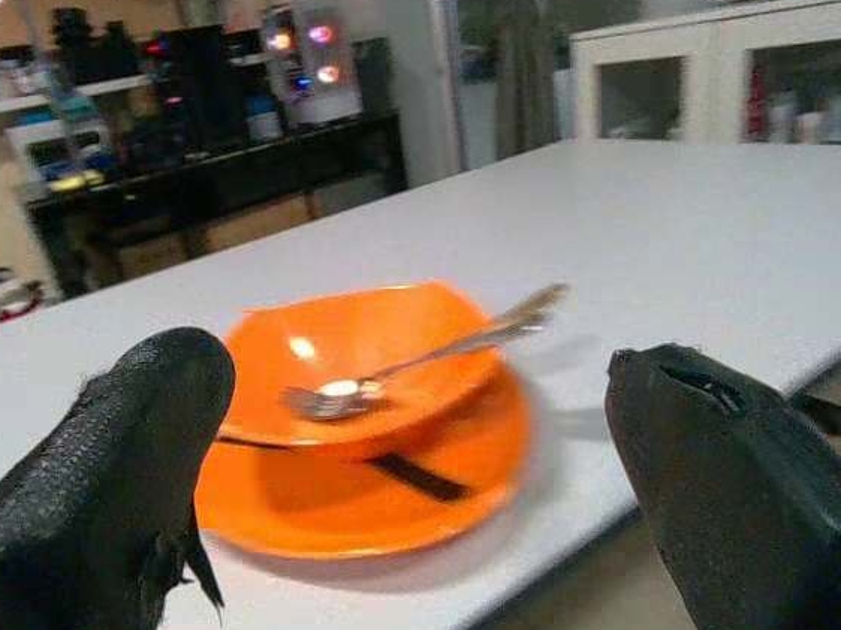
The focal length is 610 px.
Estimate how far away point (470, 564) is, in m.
0.280
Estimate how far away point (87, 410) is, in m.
0.071
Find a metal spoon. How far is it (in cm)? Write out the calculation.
Location: (340, 398)
Edge pixels: (295, 412), (546, 314)
Size in the image = √((546 − 295)² + (412 − 314)²) = 269 px
True size ≈ 16.6 cm
Depth = focal length × true size ÷ size in the image = 610 × 16.6 ÷ 269 = 37.6 cm
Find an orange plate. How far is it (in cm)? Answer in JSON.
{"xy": [288, 503], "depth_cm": 33.0}
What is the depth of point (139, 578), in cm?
6.8
